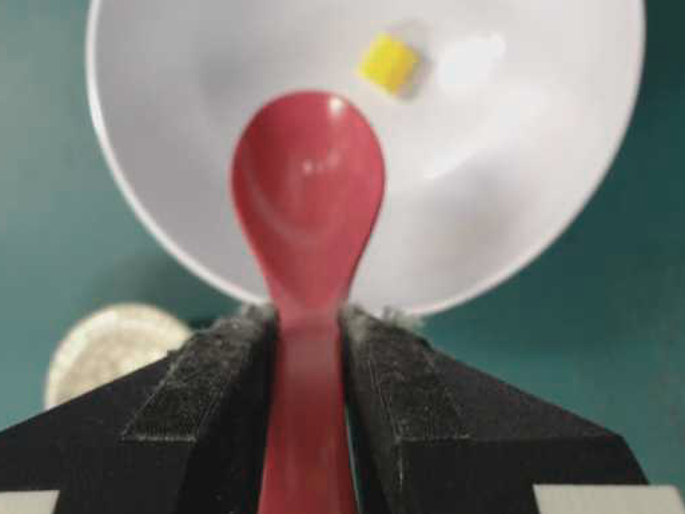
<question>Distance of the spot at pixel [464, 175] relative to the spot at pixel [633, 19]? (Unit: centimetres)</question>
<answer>7.7</answer>
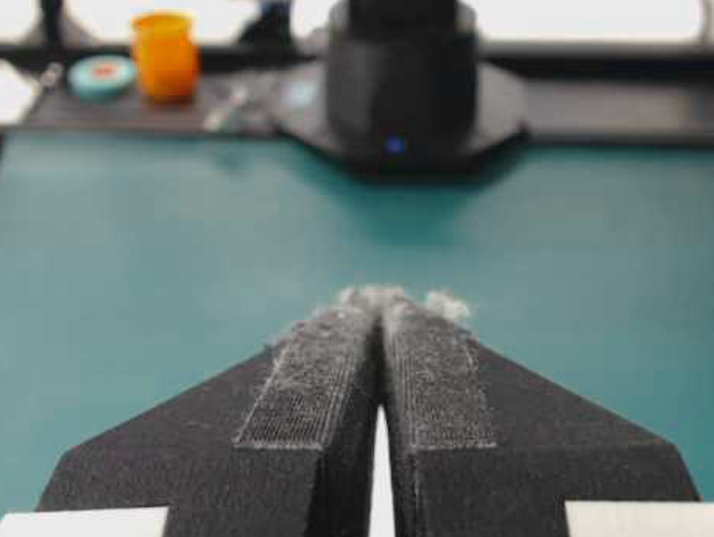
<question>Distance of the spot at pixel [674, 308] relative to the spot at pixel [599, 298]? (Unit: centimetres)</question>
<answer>4.9</answer>
